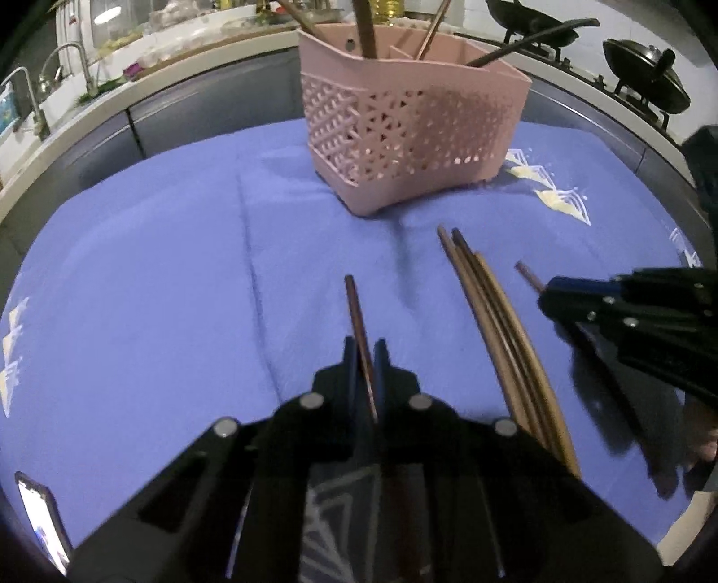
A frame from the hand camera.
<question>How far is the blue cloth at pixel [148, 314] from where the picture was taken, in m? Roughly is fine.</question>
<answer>0.13 meters</answer>
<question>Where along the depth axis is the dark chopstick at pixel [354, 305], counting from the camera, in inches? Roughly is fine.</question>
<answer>6 inches</answer>
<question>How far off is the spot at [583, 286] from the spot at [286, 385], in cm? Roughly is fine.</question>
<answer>17 centimeters</answer>
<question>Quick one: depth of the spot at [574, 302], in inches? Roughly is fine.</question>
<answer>5 inches</answer>
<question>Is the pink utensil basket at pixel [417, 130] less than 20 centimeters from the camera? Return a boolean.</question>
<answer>True</answer>
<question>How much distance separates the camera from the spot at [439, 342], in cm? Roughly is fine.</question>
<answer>13 centimeters</answer>
